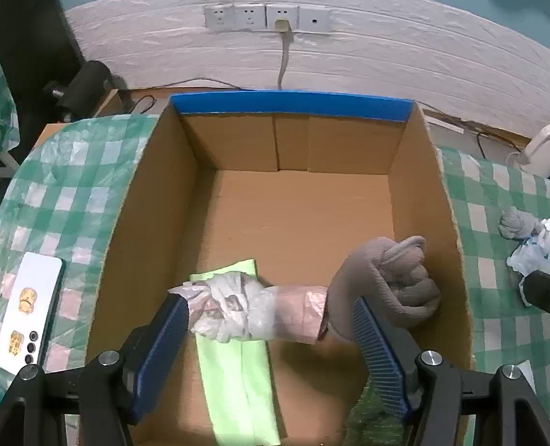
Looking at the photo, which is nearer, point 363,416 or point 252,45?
point 363,416

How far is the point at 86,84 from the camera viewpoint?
71.9cm

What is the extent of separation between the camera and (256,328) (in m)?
0.216

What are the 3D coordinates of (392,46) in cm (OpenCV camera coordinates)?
(32.7, -48.4, 67.3)

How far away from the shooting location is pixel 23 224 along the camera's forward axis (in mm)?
307

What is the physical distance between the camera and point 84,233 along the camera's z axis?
31.5cm

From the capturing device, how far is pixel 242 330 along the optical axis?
0.217 metres

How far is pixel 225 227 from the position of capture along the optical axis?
0.304 meters

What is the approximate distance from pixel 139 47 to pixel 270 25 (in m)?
0.430

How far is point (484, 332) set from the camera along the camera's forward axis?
0.240m

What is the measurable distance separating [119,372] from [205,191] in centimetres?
27.1

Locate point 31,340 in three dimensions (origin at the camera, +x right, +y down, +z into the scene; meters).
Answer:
(-0.277, 0.136, 0.236)

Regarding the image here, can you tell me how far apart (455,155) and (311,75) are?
2.043 feet

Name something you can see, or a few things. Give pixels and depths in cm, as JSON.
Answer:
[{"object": "cardboard box", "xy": [446, 204], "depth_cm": 17.9}, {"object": "folded light-green cloth", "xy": [242, 393], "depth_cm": 22.1}, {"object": "knotted grey cloth", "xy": [392, 286], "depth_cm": 18.2}, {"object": "white phone", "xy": [28, 315], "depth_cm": 25.0}]

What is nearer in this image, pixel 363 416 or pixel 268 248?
pixel 363 416

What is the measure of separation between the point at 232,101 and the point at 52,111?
0.870 m

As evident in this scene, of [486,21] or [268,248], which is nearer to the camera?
[268,248]

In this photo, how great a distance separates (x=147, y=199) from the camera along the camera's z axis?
0.226 meters
